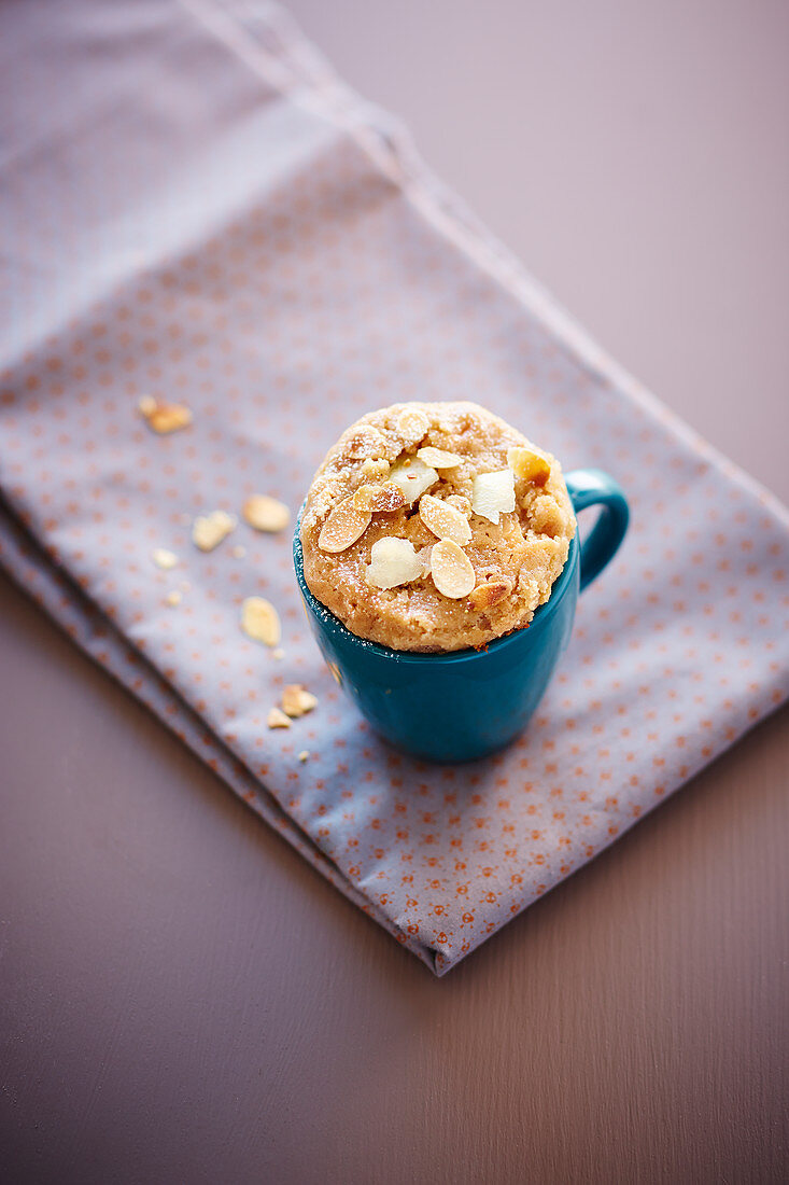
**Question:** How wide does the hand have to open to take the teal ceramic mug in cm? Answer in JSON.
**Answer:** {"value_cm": 8.6}

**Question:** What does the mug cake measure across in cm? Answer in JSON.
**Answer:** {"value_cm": 7.3}

